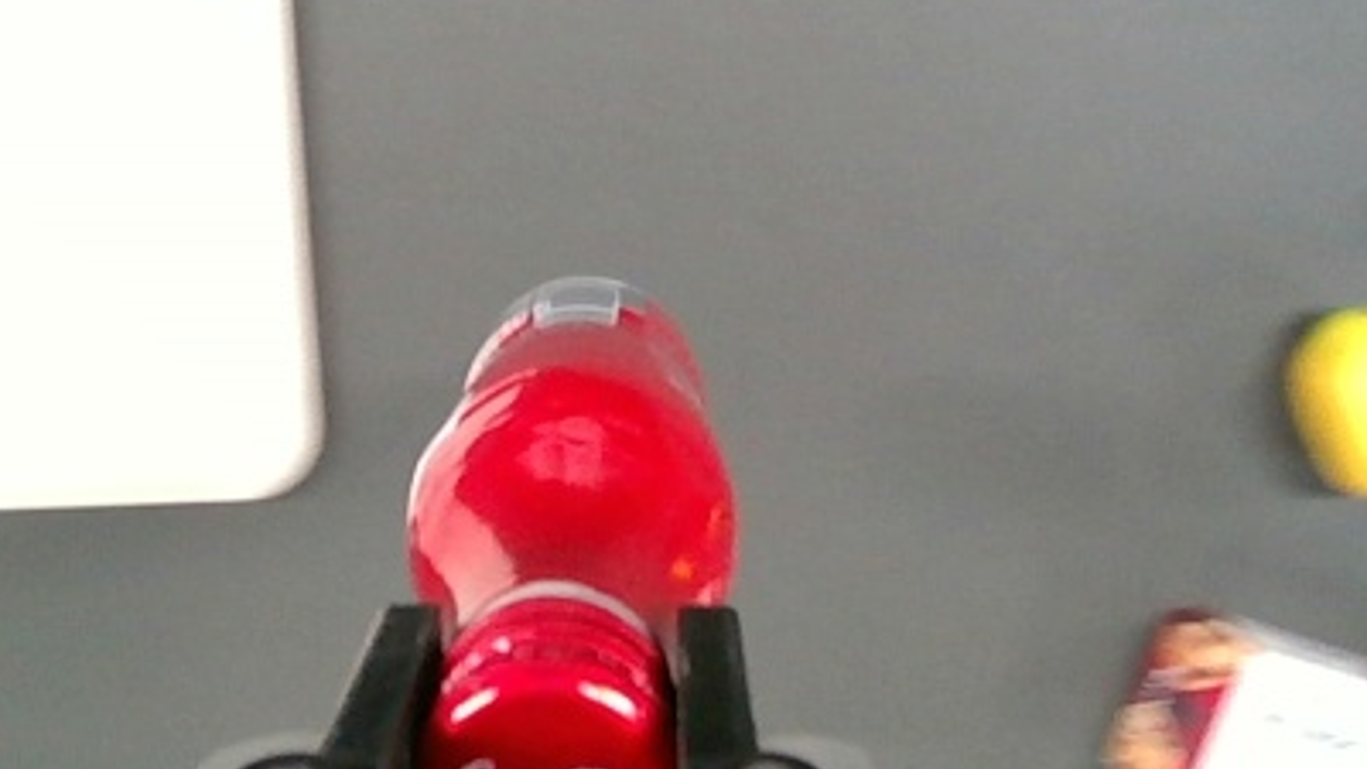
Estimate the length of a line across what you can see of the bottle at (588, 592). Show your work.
Physical size ≈ 3.9 cm
Edges: (418, 592), (726, 592)
Apparent size = 726 − 418 = 308 px
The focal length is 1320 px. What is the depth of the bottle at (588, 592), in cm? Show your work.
Distance = focal length × physical size / apparent size = 1320 × 3.9 / 308 = 16.7 cm
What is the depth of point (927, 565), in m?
0.557
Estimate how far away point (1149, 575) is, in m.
0.559
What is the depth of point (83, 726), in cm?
55.3
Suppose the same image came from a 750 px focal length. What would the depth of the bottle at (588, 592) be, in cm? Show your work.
Distance = focal length × physical size / apparent size = 750 × 3.9 / 308 = 9.5 cm
